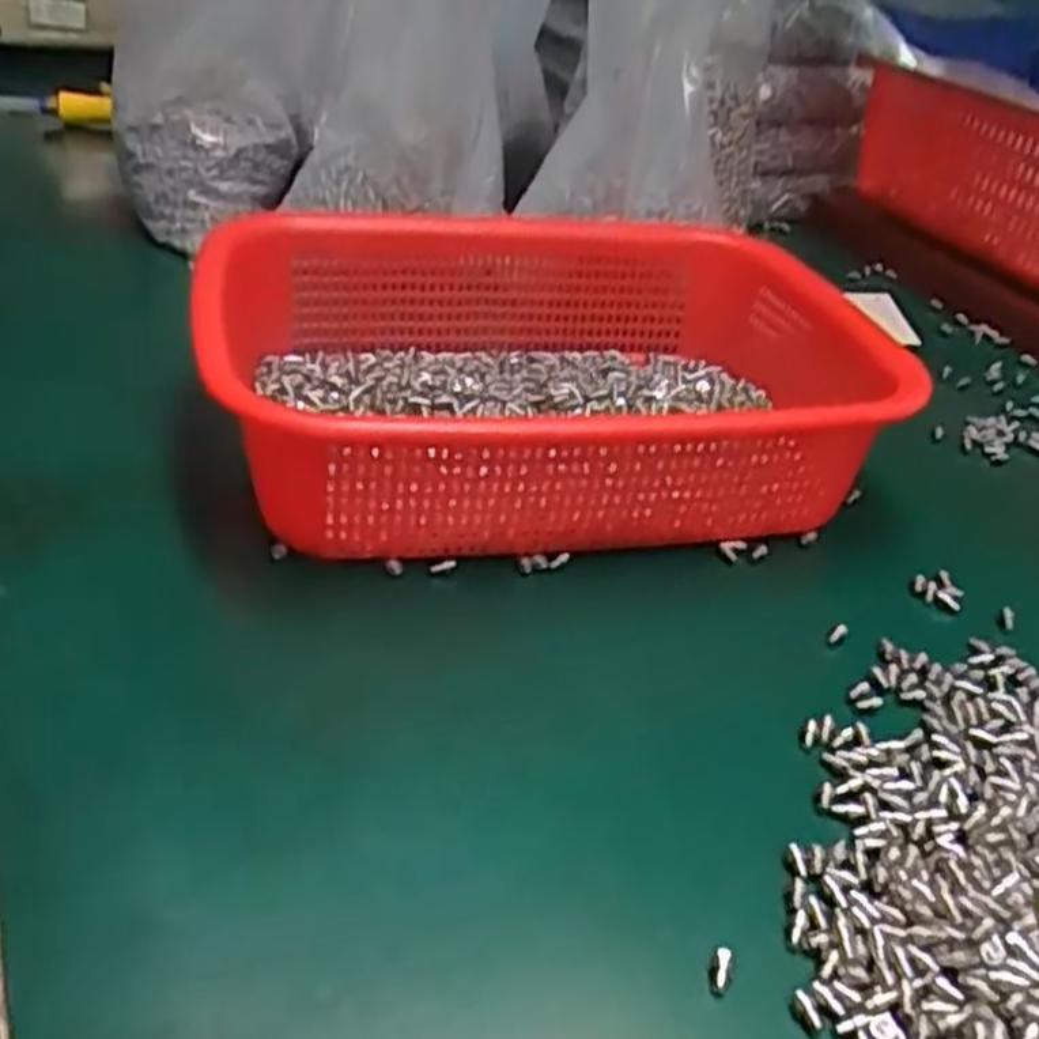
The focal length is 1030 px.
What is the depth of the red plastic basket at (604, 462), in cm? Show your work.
Endpoints: (203, 388), (930, 388)
True size ≈ 32.6 cm
Size in pixels = 930 − 203 = 727 px
Depth = focal length × true size ÷ size in pixels = 1030 × 32.6 ÷ 727 = 46.2 cm
